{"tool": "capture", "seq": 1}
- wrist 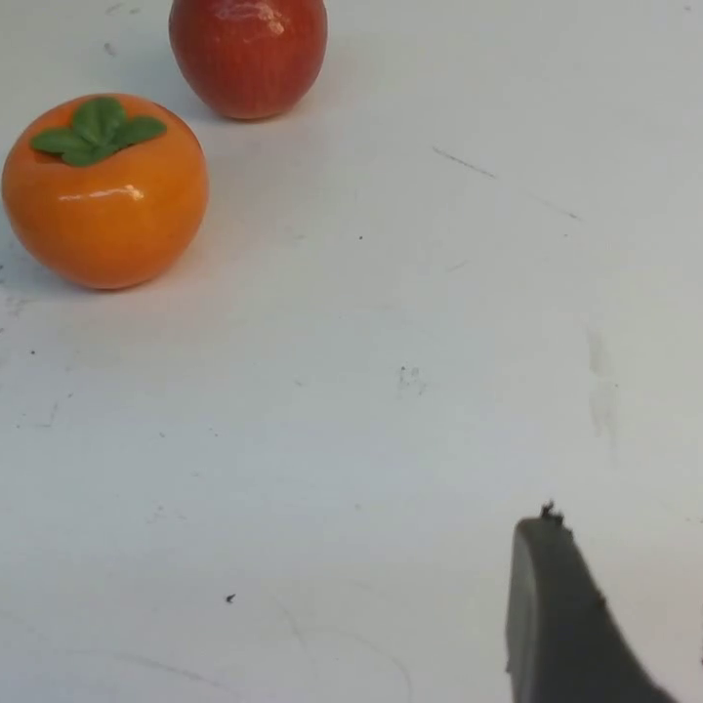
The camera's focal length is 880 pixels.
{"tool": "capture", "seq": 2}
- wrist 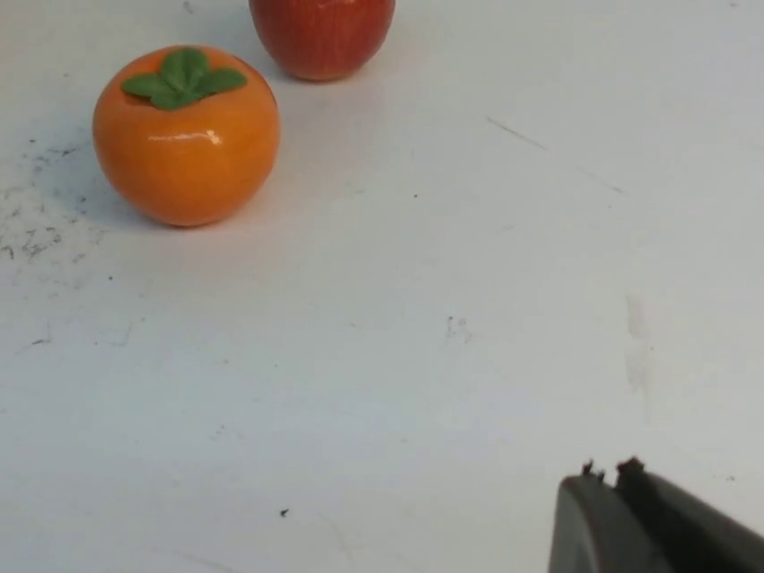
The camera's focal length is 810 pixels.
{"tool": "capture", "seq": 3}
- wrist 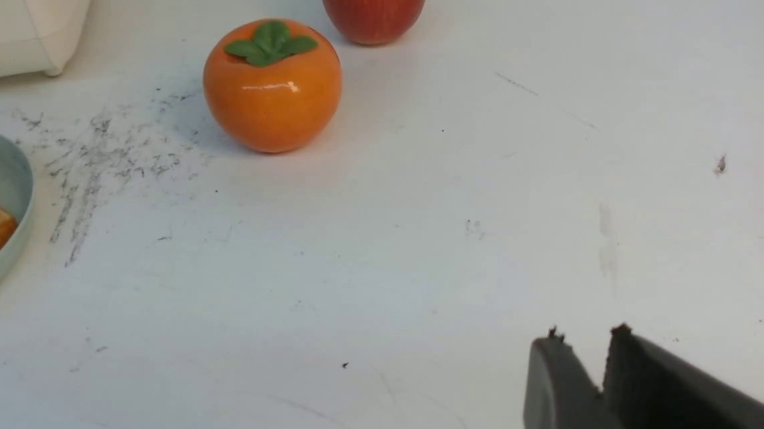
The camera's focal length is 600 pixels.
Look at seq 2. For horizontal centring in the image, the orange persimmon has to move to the right.
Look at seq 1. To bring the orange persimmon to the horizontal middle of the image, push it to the right.
